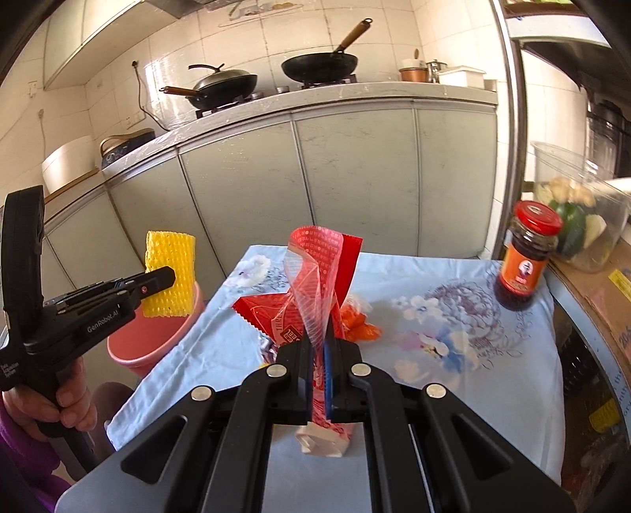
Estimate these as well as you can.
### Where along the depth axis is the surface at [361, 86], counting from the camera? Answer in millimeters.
approximately 583 millimeters

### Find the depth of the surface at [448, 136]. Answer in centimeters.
approximately 68.2 centimeters

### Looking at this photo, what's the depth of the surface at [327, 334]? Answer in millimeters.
approximately 106 millimeters

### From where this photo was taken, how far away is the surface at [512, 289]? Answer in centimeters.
approximately 23.4 centimeters

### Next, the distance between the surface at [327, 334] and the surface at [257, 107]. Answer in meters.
approximately 0.719 meters

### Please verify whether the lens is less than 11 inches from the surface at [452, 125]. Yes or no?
no

